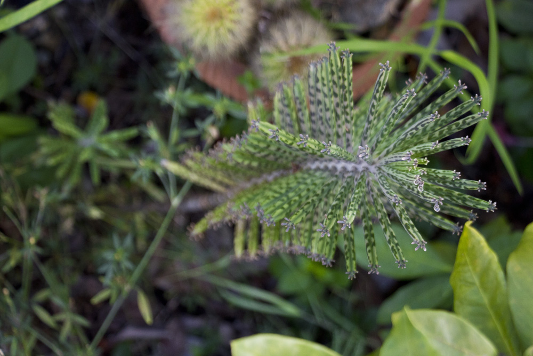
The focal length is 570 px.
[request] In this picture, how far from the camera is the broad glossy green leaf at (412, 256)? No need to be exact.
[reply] approximately 55 cm
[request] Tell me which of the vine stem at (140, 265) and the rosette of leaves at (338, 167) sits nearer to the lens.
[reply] the rosette of leaves
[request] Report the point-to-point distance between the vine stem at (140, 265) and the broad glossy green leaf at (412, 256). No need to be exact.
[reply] approximately 26 cm
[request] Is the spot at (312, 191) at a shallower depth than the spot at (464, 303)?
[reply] yep
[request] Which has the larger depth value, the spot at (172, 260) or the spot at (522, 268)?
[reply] the spot at (172, 260)
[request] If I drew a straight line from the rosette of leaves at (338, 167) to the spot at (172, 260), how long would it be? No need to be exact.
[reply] approximately 32 cm
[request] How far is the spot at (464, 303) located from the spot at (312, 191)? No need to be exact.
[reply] approximately 17 cm
